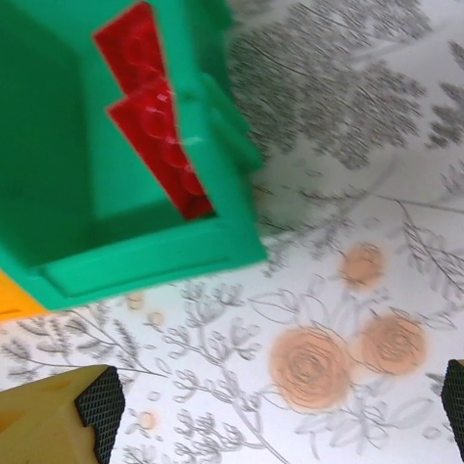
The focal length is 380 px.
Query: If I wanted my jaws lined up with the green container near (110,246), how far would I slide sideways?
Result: 77 millimeters left to line up with the green container near (110,246).
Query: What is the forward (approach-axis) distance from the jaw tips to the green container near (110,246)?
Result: 85 millimeters.
